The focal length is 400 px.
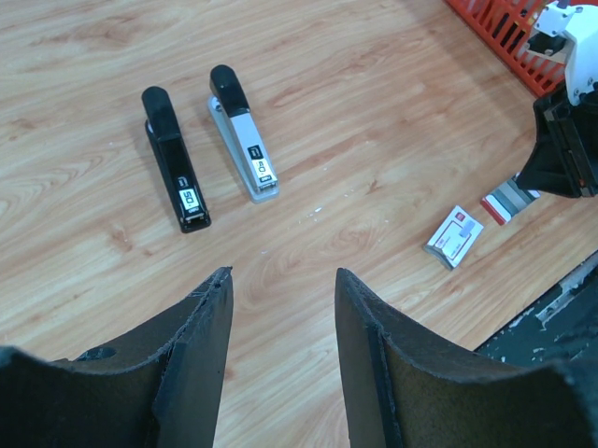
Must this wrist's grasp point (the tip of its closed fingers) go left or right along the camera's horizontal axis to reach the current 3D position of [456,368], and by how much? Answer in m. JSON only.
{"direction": "right", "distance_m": 0.031}

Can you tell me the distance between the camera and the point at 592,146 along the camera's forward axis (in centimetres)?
34.4

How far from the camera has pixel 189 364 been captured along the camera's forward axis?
0.251ft

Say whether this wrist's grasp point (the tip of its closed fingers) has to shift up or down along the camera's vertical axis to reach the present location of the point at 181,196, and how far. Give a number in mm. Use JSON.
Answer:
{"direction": "up", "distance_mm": 46}

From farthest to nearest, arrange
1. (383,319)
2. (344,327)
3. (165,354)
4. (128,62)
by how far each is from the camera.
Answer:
(128,62), (344,327), (383,319), (165,354)

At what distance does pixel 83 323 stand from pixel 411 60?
0.52 m

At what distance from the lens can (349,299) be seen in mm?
113

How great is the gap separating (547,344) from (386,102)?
13.33 inches

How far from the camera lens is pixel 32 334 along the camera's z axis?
35.4 cm

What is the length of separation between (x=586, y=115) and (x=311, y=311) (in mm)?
293

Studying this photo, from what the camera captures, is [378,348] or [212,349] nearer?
[378,348]

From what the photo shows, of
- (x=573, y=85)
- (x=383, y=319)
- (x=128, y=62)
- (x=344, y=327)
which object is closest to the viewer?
(x=383, y=319)

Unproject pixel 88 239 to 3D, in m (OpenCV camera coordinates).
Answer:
(-0.212, 0.016, 0.397)

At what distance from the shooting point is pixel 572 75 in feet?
1.08

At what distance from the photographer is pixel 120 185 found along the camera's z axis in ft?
1.40

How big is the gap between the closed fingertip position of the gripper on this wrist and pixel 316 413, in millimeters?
268

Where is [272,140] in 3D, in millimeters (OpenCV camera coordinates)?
(-32, -99, 480)

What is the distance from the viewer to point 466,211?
483 mm

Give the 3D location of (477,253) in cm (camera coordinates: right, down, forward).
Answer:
(20.2, 3.3, 46.2)

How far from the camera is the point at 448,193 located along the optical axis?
0.49 m

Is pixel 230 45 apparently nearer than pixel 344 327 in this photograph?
No

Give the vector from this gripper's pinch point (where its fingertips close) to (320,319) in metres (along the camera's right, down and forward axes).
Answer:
(0.027, 0.077, 0.253)

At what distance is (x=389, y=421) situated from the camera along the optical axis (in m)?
0.07

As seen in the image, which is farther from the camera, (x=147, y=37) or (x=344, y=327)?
(x=147, y=37)

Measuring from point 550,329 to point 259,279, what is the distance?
1.036 ft

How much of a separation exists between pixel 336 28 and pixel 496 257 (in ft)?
1.23

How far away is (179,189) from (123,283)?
106 mm
